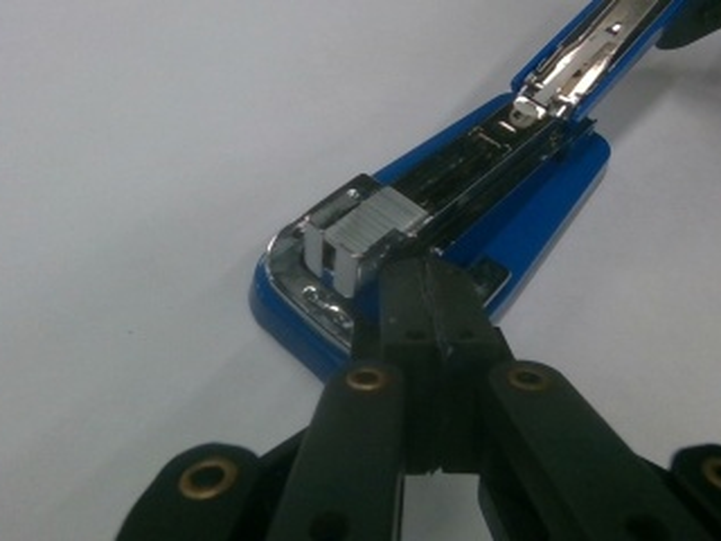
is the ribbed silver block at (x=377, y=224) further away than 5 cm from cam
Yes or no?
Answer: yes
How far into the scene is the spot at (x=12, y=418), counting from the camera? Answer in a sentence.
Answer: The camera's distance to the spot at (x=12, y=418) comes out to 11.2 cm.
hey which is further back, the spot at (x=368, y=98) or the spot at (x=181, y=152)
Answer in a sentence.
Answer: Comparing how far the spot at (x=368, y=98) and the spot at (x=181, y=152) are from the camera, the farther is the spot at (x=368, y=98).
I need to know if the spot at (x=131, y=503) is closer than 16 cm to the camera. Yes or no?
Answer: yes
